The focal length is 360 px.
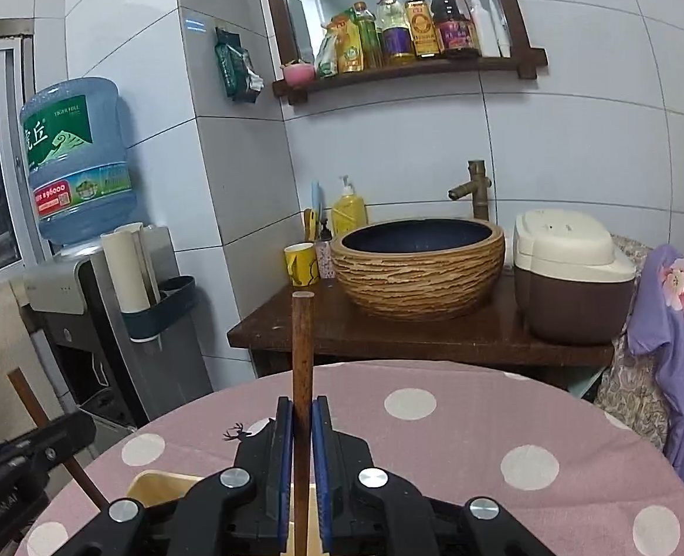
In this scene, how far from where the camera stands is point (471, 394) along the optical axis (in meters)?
0.457

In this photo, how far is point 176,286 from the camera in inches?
29.88

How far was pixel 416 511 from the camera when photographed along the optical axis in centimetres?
6.3

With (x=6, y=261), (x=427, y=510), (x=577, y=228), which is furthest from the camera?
(x=6, y=261)

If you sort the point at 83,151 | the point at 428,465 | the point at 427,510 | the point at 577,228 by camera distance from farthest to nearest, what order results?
the point at 83,151, the point at 577,228, the point at 428,465, the point at 427,510

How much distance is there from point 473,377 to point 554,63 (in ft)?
2.802

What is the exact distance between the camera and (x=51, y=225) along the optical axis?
600 mm

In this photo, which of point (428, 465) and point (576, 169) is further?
point (576, 169)

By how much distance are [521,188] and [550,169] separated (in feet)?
0.346

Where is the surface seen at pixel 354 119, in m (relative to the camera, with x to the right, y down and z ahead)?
(0.043, -0.454, 0.965)

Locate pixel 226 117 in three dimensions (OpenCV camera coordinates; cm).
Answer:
(-26.4, -39.2, 77.4)

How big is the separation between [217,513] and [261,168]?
0.941 m

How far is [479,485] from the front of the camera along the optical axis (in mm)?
308

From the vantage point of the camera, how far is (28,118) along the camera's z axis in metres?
0.511

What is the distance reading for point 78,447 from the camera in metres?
0.119

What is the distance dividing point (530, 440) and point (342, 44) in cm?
94.8

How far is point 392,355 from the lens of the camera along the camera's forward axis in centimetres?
63.2

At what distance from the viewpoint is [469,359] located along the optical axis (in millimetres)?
579

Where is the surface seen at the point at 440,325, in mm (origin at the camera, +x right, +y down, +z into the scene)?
(186, 85, 655)

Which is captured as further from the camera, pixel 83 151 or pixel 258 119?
pixel 258 119

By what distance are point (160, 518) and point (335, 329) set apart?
2.136 ft

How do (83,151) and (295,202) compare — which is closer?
(83,151)

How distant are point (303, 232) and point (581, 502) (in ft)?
3.323
